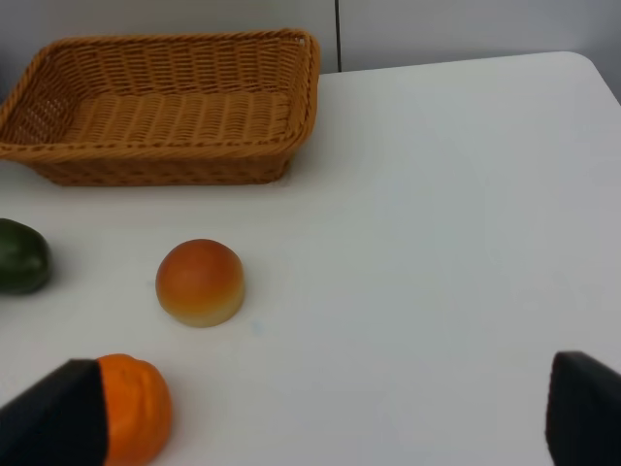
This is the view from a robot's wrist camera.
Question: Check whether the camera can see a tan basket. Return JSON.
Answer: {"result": true}

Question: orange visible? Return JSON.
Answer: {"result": true}

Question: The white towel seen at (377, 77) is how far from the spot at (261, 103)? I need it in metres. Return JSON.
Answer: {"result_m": null}

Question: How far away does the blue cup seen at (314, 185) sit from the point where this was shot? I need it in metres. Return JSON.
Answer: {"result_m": null}

